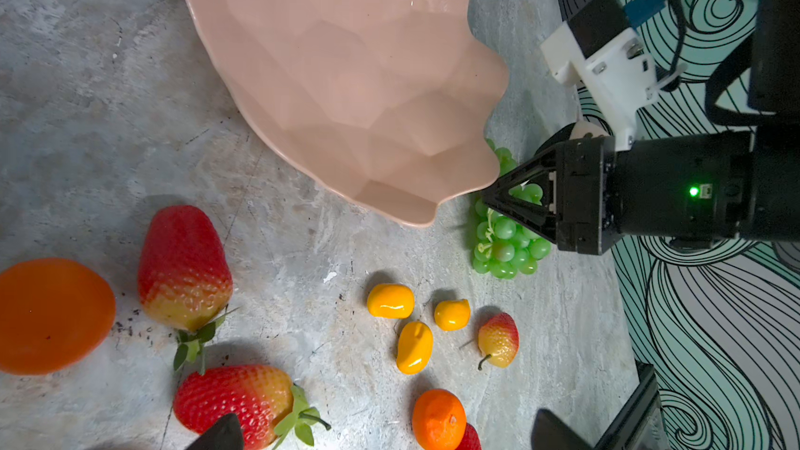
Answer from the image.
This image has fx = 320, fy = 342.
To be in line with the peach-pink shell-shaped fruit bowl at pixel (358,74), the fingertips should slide 24 millimetres to the left.
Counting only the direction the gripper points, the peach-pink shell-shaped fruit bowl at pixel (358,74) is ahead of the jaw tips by 229 millimetres.
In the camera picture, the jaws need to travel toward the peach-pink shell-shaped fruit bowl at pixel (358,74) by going up.
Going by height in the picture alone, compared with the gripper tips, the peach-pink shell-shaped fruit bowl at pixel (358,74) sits higher.
